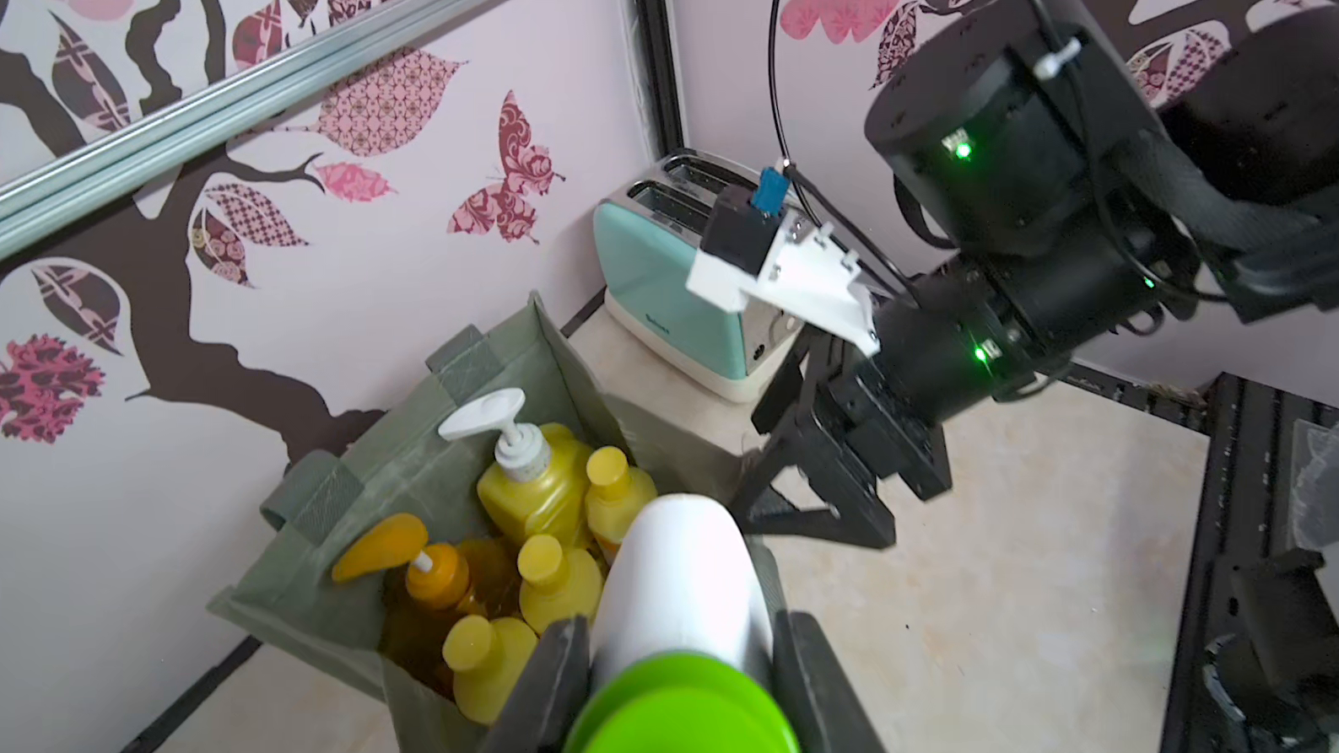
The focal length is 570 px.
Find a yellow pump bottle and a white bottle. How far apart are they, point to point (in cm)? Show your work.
Yellow pump bottle: at (531, 487), depth ≈ 39.0 cm
White bottle: at (682, 596), depth ≈ 9.0 cm
Difference in the image plane ≈ 11.4 cm
Depth difference = 39.0 - 9.0 = 30.0 cm
Straight-line distance = √(difference in the image plane² + depth difference²) = √(11.4² + 30.0²) = 32.1 cm
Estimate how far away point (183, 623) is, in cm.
55.5
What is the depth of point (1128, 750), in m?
0.431
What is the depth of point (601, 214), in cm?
68.3
